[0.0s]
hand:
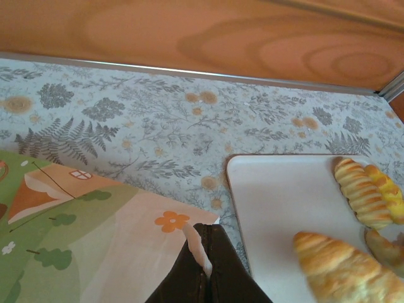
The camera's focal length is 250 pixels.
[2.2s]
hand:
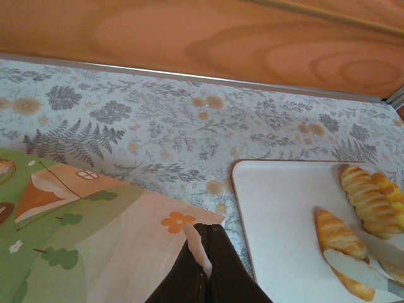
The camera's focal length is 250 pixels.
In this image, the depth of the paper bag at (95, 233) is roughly 9.9 inches.
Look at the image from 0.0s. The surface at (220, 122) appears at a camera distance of 20.4 inches.
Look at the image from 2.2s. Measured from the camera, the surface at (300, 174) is 19.6 inches away.
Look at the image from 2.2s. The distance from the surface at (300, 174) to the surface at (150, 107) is 13.0 inches.
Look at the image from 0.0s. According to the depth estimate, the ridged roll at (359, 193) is 18.4 inches from the camera.
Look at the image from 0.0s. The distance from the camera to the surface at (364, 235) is 18.0 inches.
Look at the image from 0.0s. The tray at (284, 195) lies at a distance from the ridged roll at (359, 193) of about 5.8 inches.
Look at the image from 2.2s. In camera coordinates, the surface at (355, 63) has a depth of 26.3 inches.
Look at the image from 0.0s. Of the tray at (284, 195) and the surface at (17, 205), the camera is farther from the tray at (284, 195).
